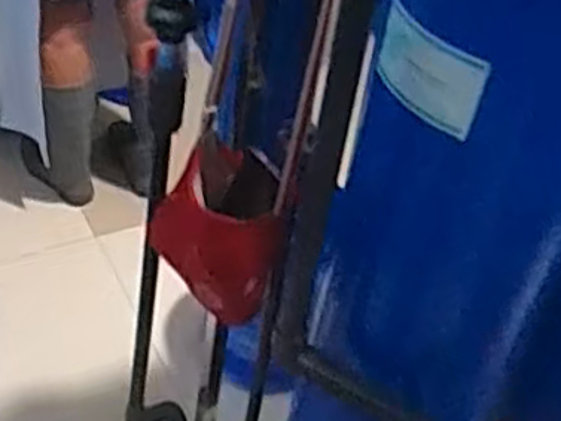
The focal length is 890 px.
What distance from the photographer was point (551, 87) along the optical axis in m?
0.911

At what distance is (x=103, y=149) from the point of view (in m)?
2.063

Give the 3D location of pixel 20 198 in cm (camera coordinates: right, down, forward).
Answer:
(-60.3, -2.7, 204.9)

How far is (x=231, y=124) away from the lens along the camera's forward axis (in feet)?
3.522

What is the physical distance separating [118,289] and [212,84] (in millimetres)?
910

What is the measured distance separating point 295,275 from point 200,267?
4.93 inches

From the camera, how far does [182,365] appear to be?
5.553 ft

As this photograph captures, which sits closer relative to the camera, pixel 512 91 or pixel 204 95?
pixel 512 91

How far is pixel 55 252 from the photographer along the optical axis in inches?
75.39

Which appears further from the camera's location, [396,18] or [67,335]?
[67,335]

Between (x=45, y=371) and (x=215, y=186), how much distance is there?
787mm

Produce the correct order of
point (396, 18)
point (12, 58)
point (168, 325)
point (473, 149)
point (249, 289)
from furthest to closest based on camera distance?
point (12, 58)
point (168, 325)
point (249, 289)
point (473, 149)
point (396, 18)

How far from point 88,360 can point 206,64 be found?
2.907 ft

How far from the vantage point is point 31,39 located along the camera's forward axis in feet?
6.091

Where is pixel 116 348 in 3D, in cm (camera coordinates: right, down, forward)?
(-32.2, 27.1, 175.6)

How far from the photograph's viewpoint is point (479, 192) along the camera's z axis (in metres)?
0.977

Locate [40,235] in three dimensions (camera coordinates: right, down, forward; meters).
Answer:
(-0.525, 0.055, 1.942)

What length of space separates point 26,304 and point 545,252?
1151 mm

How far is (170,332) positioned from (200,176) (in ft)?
2.146

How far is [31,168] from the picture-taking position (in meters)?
2.026

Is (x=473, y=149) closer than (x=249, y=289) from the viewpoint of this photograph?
Yes

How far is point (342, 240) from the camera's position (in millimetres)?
1040

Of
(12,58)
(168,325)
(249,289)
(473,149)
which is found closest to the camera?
(473,149)
